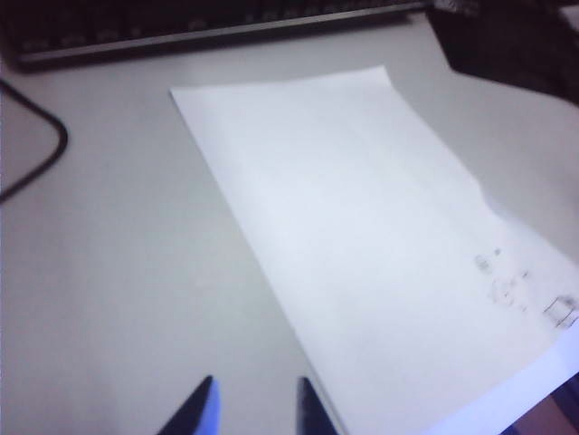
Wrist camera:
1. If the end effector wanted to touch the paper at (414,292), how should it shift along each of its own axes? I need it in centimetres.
Right: 8.2 centimetres, down: 8.6 centimetres, forward: 14.0 centimetres
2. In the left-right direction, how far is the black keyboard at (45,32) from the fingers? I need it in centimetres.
Left: 16.1 centimetres
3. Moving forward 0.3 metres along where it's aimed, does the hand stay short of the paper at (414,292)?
No
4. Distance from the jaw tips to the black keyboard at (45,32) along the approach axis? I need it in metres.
0.234 metres
